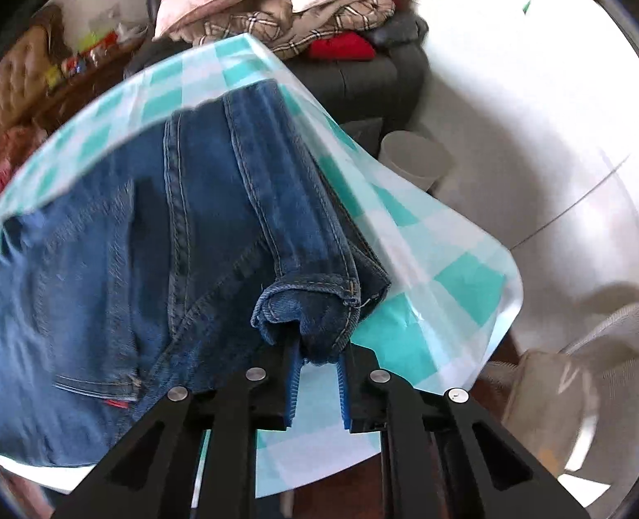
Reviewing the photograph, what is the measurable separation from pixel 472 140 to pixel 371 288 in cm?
79.4

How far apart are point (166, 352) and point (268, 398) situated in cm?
7.8

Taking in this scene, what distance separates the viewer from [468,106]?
57.8 cm

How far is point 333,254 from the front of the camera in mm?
117

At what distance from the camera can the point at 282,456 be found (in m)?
0.116

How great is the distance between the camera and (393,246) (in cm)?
16.0

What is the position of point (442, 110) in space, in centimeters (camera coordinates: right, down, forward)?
(41.8, -51.2, 68.1)

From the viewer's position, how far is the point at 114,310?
0.115m

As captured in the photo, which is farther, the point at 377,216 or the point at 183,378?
the point at 377,216

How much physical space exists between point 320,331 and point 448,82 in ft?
2.888

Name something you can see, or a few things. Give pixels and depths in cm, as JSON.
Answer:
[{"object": "bunched hem", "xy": [314, 303], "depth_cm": 10.0}]

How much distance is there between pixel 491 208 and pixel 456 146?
0.788ft

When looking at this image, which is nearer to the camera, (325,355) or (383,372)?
(383,372)

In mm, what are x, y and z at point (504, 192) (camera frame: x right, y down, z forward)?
(570, -210, 612)

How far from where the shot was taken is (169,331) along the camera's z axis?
114 millimetres

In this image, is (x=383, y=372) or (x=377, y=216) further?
(x=377, y=216)

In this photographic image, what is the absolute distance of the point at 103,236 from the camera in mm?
129

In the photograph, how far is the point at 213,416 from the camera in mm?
62
